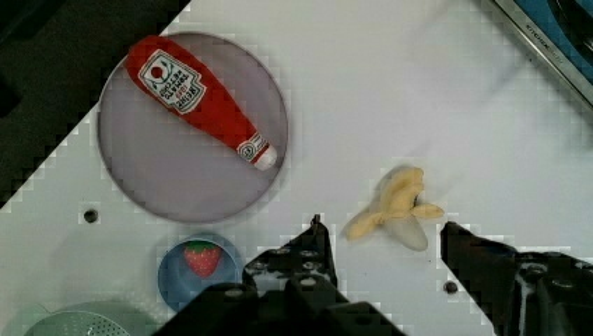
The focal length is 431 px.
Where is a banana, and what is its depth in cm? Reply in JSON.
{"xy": [395, 210], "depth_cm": 58.2}
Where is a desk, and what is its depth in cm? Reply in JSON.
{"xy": [392, 90], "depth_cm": 59.7}
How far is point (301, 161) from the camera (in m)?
0.597
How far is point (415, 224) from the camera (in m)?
0.592
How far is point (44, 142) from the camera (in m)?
1.371
